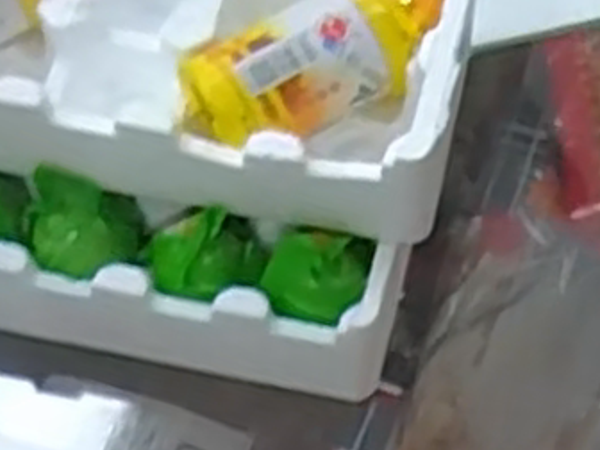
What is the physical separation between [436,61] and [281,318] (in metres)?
0.14

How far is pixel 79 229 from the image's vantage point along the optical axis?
1.880 ft

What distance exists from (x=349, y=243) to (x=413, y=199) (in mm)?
36

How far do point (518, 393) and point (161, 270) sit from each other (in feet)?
1.07

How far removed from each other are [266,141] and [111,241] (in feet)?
0.37

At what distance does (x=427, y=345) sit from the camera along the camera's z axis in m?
0.85

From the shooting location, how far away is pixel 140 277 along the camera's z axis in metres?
0.56

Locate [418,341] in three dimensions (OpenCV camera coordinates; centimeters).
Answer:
(8.3, 8.2, 85.2)

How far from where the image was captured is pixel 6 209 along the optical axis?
587mm

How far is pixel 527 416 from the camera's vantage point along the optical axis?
798mm

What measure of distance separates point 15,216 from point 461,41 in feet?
0.74

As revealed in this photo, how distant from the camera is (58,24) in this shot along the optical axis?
0.55m

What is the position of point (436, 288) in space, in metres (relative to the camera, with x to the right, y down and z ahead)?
(0.097, 0.045, 0.866)

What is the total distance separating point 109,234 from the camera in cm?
57.5

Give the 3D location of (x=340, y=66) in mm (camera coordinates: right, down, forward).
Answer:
(17, -67, 522)

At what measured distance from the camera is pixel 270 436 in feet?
2.45

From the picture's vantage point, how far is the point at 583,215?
35.08 inches

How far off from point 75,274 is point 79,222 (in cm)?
2.4
